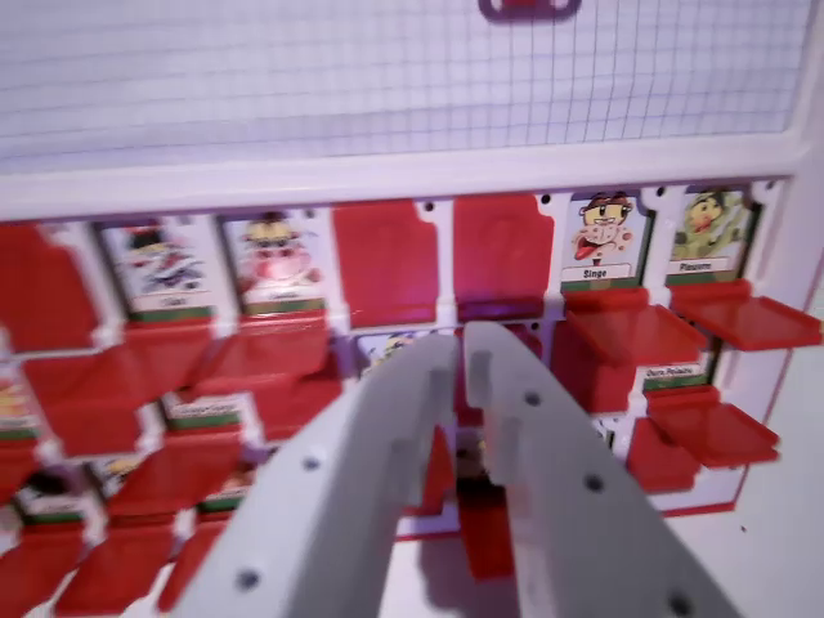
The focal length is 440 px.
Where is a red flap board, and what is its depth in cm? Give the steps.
Position in the image: (388, 247)
Opposite edges: (383, 202), (391, 323)
Apparent size = √((391 - 383)² + (323 - 202)²) = 121 px
Physical size ≈ 3.5 cm
Distance from the camera = focal length × physical size / apparent size = 440 × 3.5 / 121 = 12.7 cm
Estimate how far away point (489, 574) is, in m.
0.135
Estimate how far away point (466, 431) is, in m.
0.158
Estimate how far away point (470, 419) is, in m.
0.149
